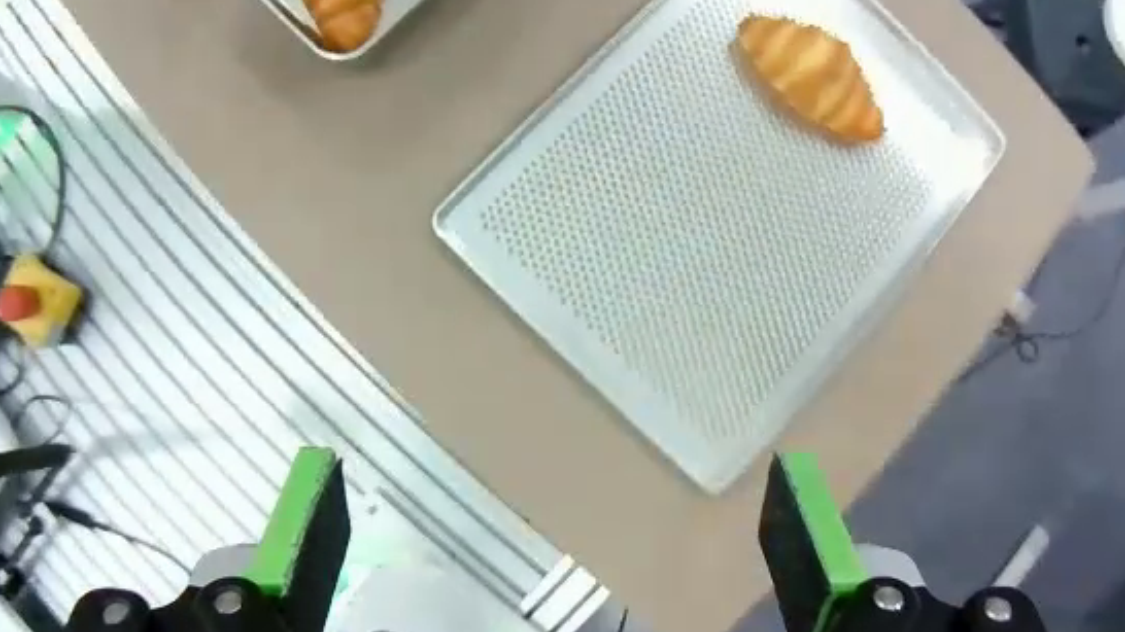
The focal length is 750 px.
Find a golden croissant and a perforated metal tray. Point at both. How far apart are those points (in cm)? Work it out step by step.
Golden croissant: pixel (808, 68), depth ≈ 54.1 cm
Perforated metal tray: pixel (699, 250), depth ≈ 57.2 cm
Difference in the image plane ≈ 16.2 cm
Depth difference = 57.2 − 54.1 = 3.1 cm
Distance = √(difference in the image plane² + depth difference²) = √(16.2² + 3.1²) = 16.5 cm
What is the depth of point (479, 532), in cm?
67.6
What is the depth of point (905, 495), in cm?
139.6
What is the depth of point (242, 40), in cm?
58.5
